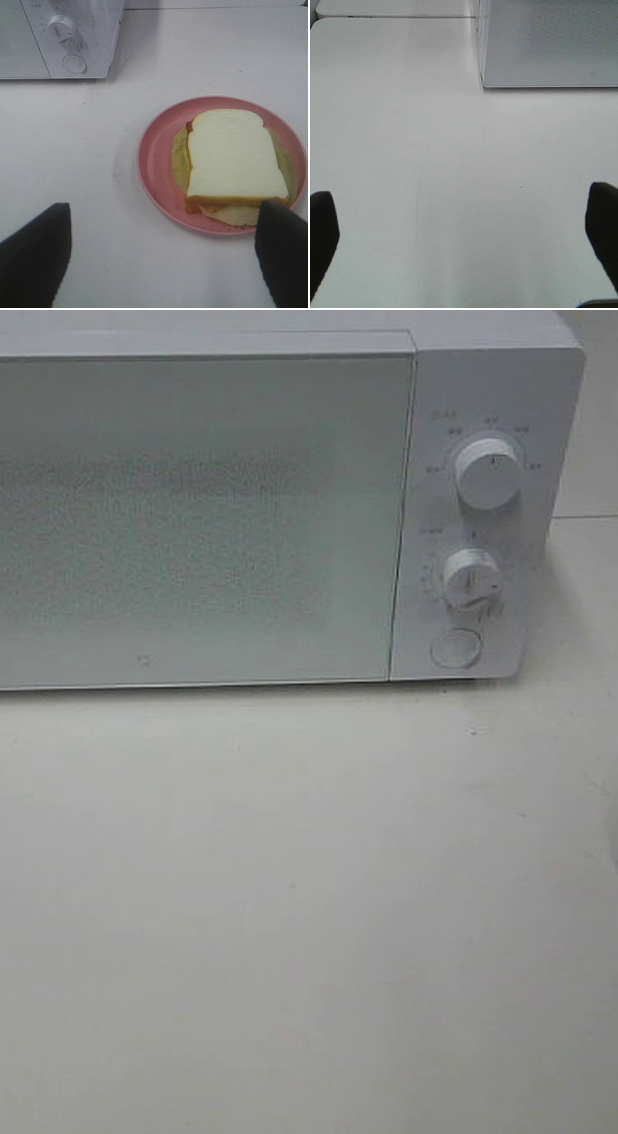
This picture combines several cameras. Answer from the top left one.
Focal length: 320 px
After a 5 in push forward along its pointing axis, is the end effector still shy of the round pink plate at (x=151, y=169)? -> yes
